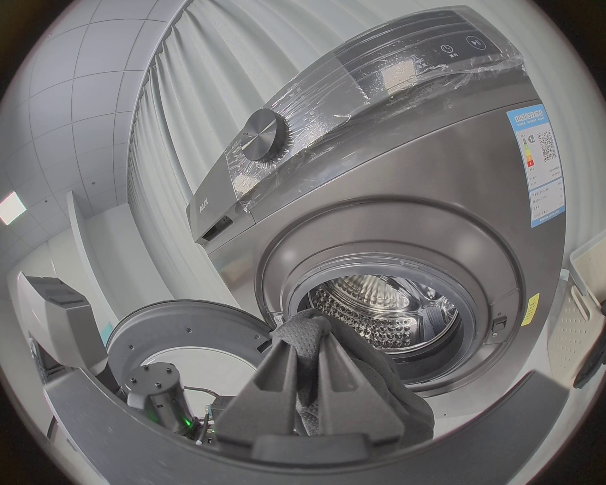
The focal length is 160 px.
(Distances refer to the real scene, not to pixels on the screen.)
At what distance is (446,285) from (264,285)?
0.923 ft

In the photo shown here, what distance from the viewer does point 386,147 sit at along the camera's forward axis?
120 mm

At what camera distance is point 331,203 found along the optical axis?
0.551 ft

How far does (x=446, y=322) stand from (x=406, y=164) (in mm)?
483

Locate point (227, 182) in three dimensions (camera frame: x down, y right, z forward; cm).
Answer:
(-8.7, -11.1, 22.0)

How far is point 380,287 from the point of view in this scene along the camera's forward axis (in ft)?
1.664

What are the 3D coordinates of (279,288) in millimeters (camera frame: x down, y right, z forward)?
(82, -42, 285)

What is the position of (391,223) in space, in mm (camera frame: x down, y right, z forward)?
(-19, 89, 154)

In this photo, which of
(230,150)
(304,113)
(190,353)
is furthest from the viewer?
(190,353)

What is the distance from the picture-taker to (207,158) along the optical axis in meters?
0.783

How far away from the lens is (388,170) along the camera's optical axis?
0.128 meters

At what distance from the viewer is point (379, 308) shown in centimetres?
49.9

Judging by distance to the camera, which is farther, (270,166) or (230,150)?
(230,150)

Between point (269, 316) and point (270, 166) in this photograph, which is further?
point (269, 316)

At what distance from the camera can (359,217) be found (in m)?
0.167

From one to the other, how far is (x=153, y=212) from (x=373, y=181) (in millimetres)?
2446

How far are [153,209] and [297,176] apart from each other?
2.353 meters

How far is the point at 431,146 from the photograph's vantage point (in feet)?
0.336

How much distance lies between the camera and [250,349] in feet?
0.928

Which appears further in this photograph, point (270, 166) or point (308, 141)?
point (270, 166)

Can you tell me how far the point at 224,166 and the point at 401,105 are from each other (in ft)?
0.758

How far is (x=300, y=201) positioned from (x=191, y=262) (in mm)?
1677

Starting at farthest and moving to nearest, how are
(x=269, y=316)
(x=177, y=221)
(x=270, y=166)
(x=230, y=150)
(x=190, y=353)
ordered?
(x=177, y=221), (x=269, y=316), (x=190, y=353), (x=230, y=150), (x=270, y=166)
